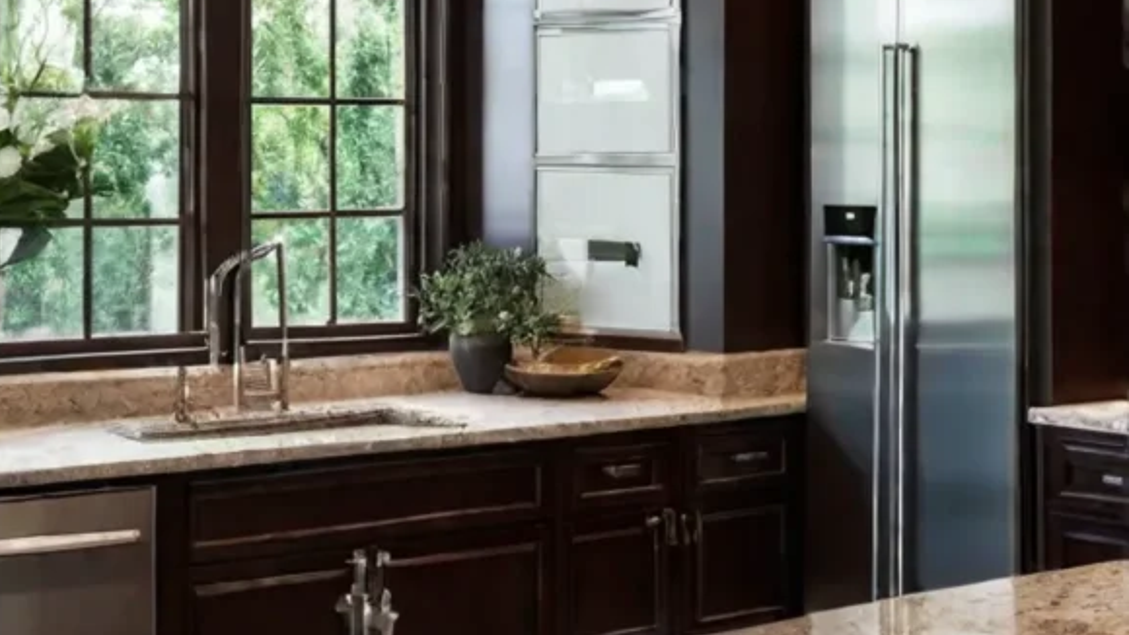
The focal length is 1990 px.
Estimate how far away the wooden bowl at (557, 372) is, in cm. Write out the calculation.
Edges: (505, 370), (622, 370)
True span ≈ 29.8 cm
Span in the image = 622 - 505 = 117 px
Depth = focal length · true span / span in the image = 1990 · 29.8 / 117 = 506.9 cm
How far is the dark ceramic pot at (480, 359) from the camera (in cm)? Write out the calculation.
Edges: (480, 332), (480, 395)
True span ≈ 16.5 cm
Span in the image = 395 - 332 = 63 px
Depth = focal length · true span / span in the image = 1990 · 16.5 / 63 = 521.2 cm
